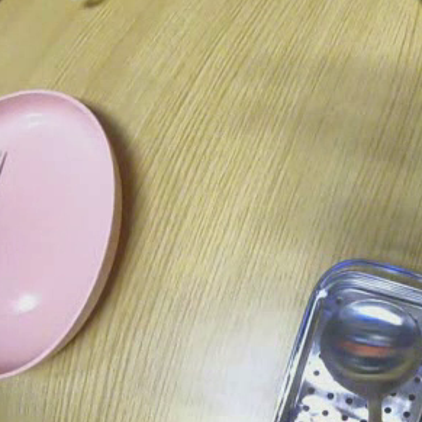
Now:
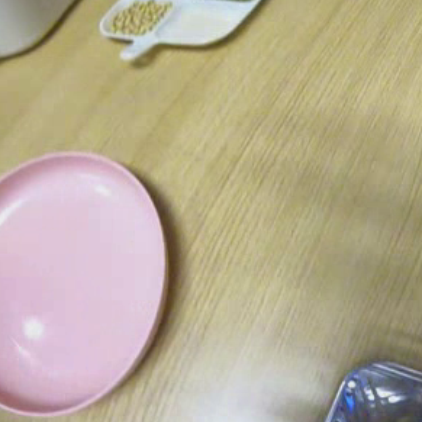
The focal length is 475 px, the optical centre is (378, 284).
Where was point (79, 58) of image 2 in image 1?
[30, 11]
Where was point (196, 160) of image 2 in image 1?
[151, 82]
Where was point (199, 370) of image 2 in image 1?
[163, 306]
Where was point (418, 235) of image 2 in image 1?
[402, 137]
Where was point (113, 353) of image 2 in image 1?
[67, 295]
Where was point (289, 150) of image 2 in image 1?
[251, 60]
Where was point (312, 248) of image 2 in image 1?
[282, 159]
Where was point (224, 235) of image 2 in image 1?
[183, 154]
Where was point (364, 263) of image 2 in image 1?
[343, 170]
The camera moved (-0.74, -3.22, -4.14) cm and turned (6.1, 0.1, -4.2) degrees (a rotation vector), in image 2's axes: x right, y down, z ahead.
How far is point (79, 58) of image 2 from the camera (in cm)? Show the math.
Match in image 1: (30, 11)
Lens distortion: too large to triangulate
Depth by eye ≈ 33.8 cm
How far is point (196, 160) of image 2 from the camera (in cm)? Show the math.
Match in image 1: (151, 82)
Lens distortion: too large to triangulate
Depth by eye ≈ 32.5 cm
